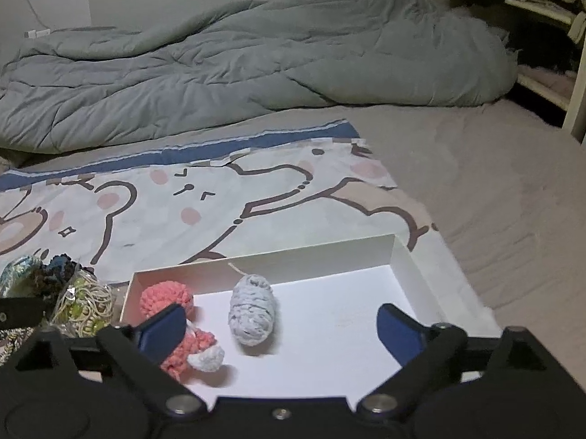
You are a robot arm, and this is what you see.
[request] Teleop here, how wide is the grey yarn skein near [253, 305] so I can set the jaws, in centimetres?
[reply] Roughly 4.6 centimetres.
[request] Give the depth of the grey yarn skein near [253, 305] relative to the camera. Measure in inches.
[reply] It's about 12.9 inches away.
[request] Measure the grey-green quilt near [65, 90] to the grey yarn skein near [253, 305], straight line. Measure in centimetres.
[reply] 81.6 centimetres or so.
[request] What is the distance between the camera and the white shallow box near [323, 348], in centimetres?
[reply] Close to 33.0 centimetres.
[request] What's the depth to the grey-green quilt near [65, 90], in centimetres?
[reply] It's 71.5 centimetres away.
